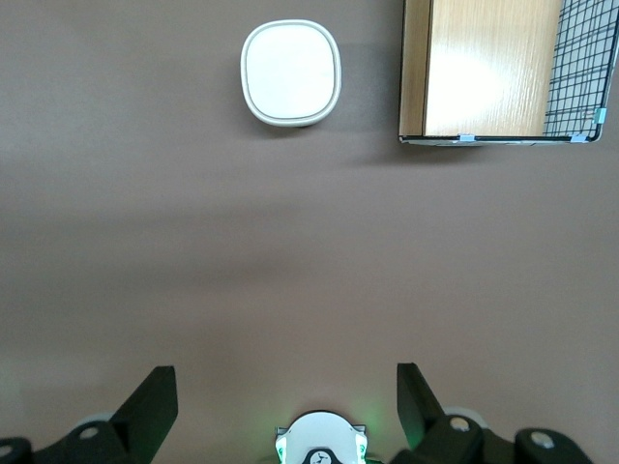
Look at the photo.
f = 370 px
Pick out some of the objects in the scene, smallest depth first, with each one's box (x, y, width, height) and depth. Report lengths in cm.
- light wooden board: [425, 0, 136, 136], 45.4 cm
- white rounded square container: [241, 19, 100, 108], 49.2 cm
- light wooden board: [399, 0, 32, 135], 58.4 cm

